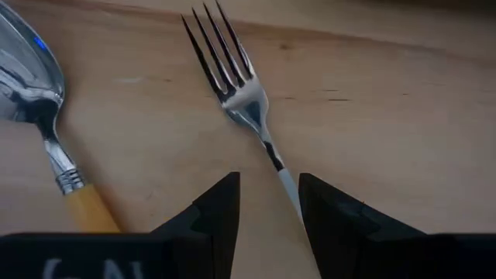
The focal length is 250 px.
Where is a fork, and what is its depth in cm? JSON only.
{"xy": [243, 100], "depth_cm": 11.7}
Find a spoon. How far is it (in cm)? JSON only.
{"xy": [32, 77], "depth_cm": 11.4}
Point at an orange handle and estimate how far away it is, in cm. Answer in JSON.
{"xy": [90, 212], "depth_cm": 11.4}
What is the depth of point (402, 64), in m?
0.119
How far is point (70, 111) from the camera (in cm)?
11.9
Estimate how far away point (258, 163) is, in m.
0.121
